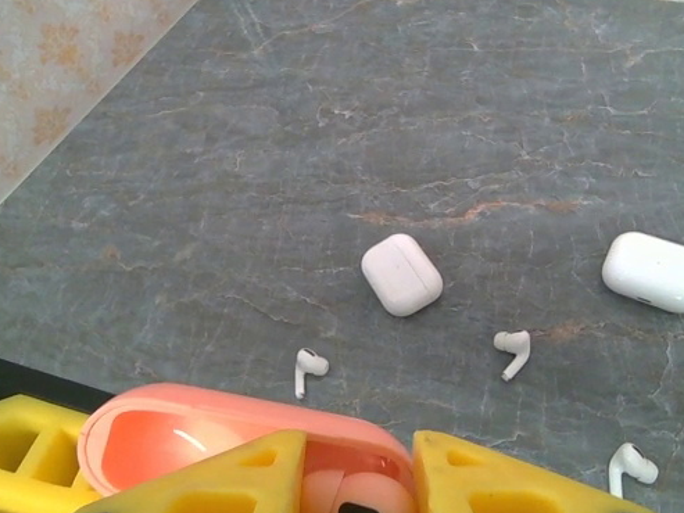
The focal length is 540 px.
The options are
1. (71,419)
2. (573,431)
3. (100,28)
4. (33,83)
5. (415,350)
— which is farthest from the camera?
(100,28)

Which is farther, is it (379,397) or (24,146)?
(24,146)

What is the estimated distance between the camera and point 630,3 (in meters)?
0.48

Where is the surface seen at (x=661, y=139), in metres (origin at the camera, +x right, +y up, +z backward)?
(0.243, 0.089, -0.400)

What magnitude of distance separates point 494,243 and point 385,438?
31.9 centimetres

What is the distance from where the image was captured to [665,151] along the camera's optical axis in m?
0.39

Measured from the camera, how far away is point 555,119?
0.43 meters

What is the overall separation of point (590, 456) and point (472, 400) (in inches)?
2.88

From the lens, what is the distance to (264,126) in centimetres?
52.3

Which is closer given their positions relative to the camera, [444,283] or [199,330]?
[444,283]

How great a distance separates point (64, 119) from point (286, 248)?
0.42 metres

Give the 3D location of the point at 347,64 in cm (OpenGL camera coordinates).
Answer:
(0.6, 19.2, -53.9)

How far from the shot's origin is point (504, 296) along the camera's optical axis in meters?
0.37

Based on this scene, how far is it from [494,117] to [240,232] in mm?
236

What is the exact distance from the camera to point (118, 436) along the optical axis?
0.314 feet

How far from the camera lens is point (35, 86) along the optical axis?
64.0cm

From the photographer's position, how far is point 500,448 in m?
0.32

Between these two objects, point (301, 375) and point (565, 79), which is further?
point (565, 79)

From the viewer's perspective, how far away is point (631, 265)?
13.17 inches

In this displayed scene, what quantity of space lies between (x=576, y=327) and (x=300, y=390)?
0.18m

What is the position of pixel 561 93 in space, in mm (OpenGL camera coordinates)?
(185, 138, -448)

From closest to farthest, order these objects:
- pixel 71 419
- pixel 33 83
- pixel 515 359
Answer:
pixel 71 419 → pixel 515 359 → pixel 33 83
